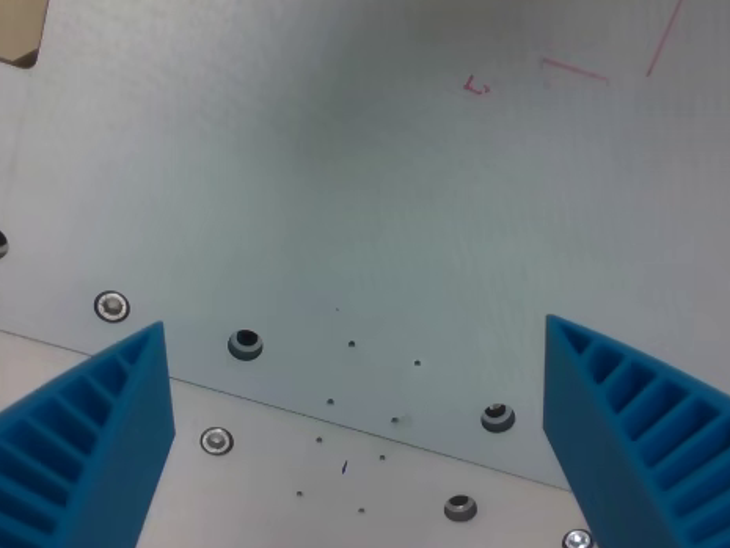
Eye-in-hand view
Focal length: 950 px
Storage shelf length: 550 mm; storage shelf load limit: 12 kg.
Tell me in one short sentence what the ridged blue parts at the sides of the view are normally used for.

They are gripper fingers, normally used for grasping and holding objects.

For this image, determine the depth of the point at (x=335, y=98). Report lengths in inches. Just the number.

13.5

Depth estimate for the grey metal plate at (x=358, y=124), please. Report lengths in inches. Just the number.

13.6

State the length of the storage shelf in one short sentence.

The storage shelf is 550 mm long.

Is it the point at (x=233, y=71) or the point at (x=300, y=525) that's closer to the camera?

point at (x=233, y=71)

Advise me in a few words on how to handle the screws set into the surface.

Leave them in place; don't grip them.

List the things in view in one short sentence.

I can see two blue gripper fingers, a pale flat surface with screws and holes, some red marks, a small blue mark, and part of a tan object in the corner.

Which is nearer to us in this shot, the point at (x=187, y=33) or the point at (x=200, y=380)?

point at (x=187, y=33)

